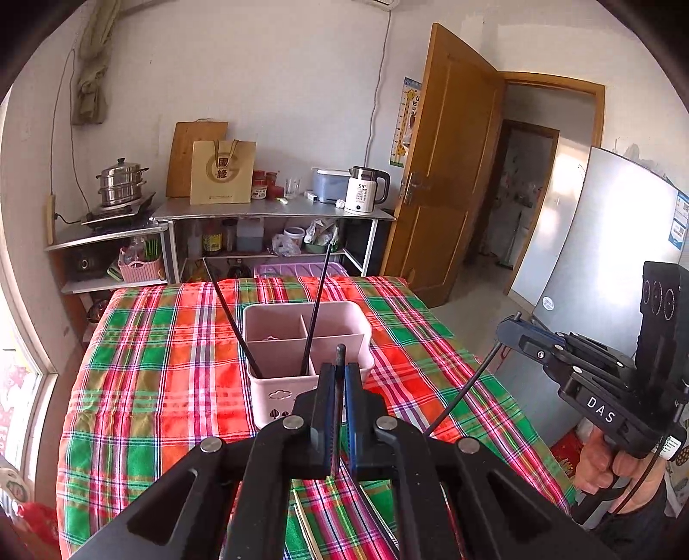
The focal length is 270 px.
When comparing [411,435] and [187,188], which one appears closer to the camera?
[411,435]

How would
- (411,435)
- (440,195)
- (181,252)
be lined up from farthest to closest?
(440,195)
(181,252)
(411,435)

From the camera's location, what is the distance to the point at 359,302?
2.052ft

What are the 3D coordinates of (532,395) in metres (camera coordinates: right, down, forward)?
(0.850, 0.417, 0.896)

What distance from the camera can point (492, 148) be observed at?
1433mm

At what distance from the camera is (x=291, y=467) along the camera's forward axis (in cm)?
6.6

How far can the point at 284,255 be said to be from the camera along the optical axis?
152.8cm

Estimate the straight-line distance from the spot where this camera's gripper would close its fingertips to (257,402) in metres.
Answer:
0.205

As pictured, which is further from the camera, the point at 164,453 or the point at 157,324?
the point at 157,324

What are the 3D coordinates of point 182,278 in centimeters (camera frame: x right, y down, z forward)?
(-81.8, -11.7, 118.5)

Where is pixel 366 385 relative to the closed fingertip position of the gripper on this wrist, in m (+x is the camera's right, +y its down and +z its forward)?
(0.040, 0.100, 0.282)

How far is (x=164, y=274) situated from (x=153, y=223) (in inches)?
9.90

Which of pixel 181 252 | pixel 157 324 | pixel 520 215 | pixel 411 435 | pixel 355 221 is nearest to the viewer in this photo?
pixel 411 435

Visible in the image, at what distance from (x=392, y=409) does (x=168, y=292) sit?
1.734 ft

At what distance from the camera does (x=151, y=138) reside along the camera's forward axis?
97.6 centimetres

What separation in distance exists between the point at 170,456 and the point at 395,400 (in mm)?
340

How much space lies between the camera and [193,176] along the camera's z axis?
1002 millimetres

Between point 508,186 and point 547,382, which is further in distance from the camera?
point 508,186

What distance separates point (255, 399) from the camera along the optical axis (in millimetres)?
288

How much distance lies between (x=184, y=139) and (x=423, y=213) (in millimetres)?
1447

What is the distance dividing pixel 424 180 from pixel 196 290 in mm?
1283

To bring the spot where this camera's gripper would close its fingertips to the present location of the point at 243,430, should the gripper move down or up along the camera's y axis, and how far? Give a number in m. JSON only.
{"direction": "down", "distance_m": 0.136}

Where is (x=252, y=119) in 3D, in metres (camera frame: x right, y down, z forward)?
(-0.499, -1.025, 1.177)

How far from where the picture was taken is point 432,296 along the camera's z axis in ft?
6.490

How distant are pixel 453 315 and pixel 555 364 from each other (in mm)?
2075

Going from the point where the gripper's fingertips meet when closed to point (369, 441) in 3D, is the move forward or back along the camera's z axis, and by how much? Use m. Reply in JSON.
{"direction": "back", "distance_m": 0.057}

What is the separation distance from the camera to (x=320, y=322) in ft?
1.175
